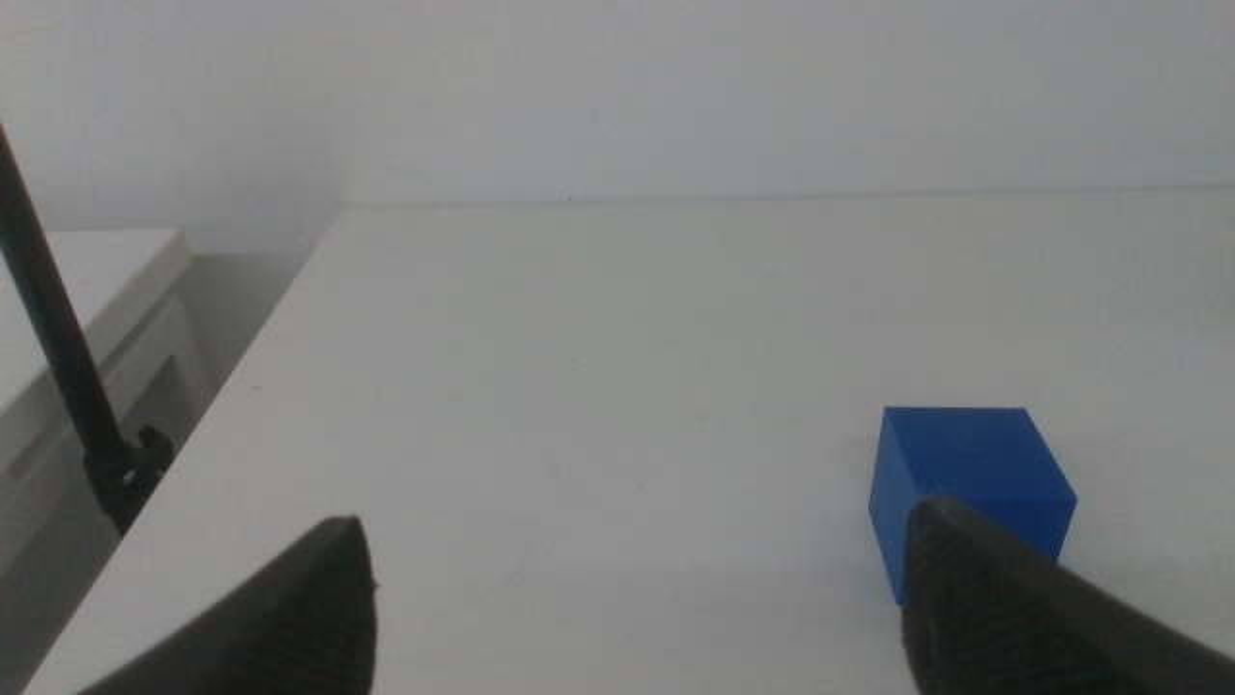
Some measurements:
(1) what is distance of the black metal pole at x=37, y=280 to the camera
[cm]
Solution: ~40.9 centimeters
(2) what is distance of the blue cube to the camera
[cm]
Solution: ~29.5 centimeters
